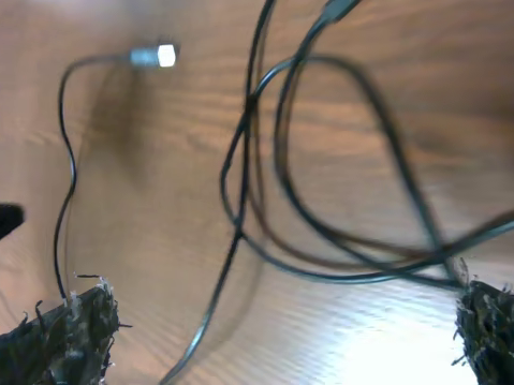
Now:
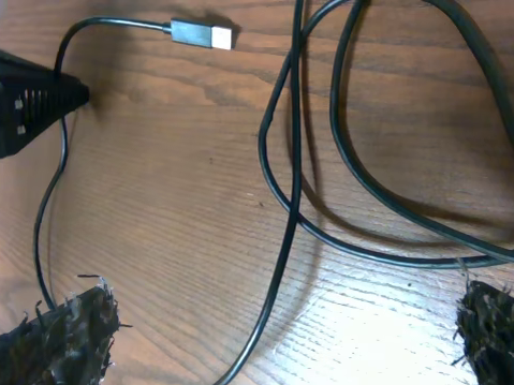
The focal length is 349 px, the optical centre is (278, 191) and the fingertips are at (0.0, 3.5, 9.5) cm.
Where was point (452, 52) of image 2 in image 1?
[360, 108]
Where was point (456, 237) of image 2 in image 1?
[359, 258]
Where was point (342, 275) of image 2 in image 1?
[285, 290]
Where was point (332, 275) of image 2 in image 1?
[277, 290]
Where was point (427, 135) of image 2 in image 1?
[345, 174]
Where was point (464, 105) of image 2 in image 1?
[370, 150]
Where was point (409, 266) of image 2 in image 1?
[332, 282]
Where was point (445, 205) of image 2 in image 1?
[358, 232]
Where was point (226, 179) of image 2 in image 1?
[204, 212]
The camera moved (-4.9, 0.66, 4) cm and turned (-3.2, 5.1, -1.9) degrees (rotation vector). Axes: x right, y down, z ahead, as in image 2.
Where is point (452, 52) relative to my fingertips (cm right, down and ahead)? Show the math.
In image 1: (360, 108)
Lens distortion: small
Without the rotation = (360, 108) rotated by (3.2, -5.1, 1.9) degrees = (332, 91)
Disparity in x = 332 - 452 = -120 px
Pixels from centre = 332 - 278 = 54 px
Depth = (focal length × move right - pixels from centre × move ahead) / disparity = (349 × (-4.9) - 54 × 4) / (-120) = (-1710.1 - 216) / (-120) = -1926.1 / (-120) = 16.1 cm
Right of the camera = (x - centre x) × depth / focal length = (452 - 278) × 16.1 / 349 = 8.0 cm
Down from the camera = (y - centre y) × depth / focal length = (52 - 191) × 16.1 / 349 = -6.4 cm
From the fingertips = (right, down, depth) - fingertips = (8.0, -6.4, 16.1) - (0.0, 3.5, 9.5) = (8.0, -9.9, 6.6) cm
Is that point where the fingertips would close? no
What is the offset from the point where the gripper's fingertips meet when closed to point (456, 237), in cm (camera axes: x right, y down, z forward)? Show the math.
In image 1: (359, 258)
Lens distortion: small
Without the rotation = (359, 258) rotated by (3.2, -5.1, 1.9) degrees = (324, 239)
Disparity in x = 324 - 456 = -132 px
Pixels from centre = 324 - 278 = 46 px
Depth = (focal length × move right - pixels from centre × move ahead) / disparity = (349 × (-4.9) - 46 × 4) / (-132) = (-1710.1 - 184) / (-132) = -1894.1 / (-132) = 14.3 cm
Right of the camera = (x - centre x) × depth / focal length = (456 - 278) × 14.3 / 349 = 7.3 cm
Down from the camera = (y - centre y) × depth / focal length = (237 - 191) × 14.3 / 349 = 1.9 cm
From the fingertips = (right, down, depth) - fingertips = (7.3, 1.9, 14.3) - (0.0, 3.5, 9.5) = (7.3, -1.6, 4.8) cm
Is that point where the fingertips would close? no
